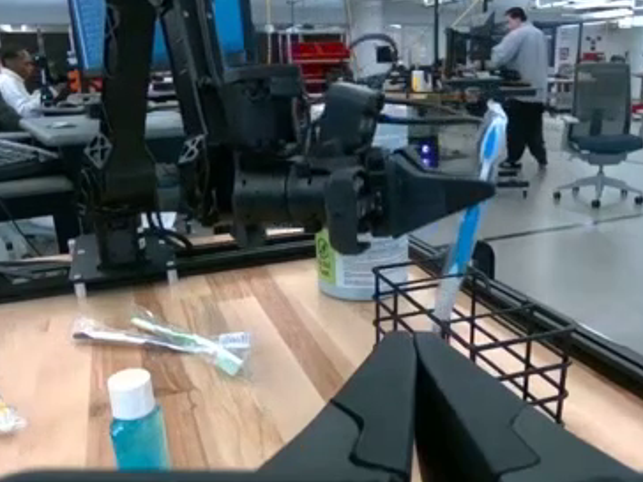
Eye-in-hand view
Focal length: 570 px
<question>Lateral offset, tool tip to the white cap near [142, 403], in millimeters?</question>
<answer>Estimate: 121 mm left.</answer>
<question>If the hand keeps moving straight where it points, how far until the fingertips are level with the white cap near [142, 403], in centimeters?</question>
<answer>Looks like 14.8 cm.</answer>
